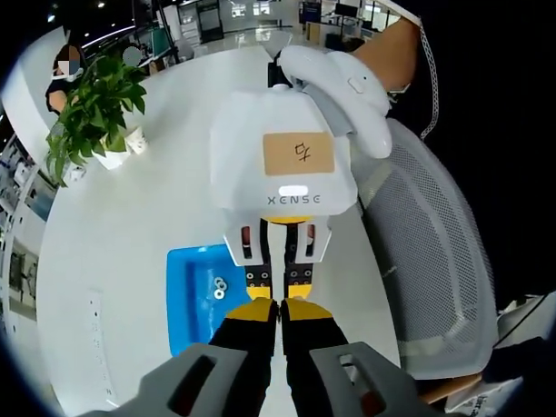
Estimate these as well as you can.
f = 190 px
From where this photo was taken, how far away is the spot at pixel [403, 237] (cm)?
Approx. 27.5 cm

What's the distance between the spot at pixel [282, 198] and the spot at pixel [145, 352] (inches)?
Approx. 14.8 in

